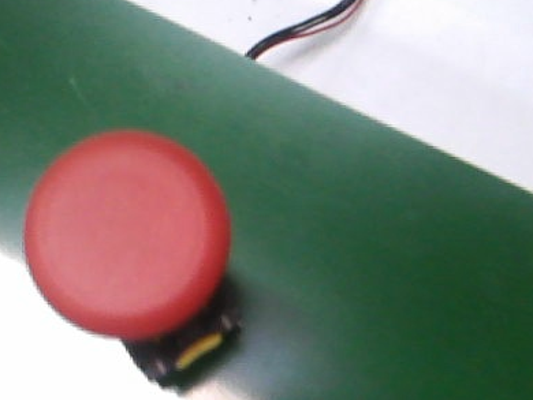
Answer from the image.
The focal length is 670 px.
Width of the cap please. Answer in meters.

0.037 m

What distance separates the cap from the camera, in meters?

0.116 m

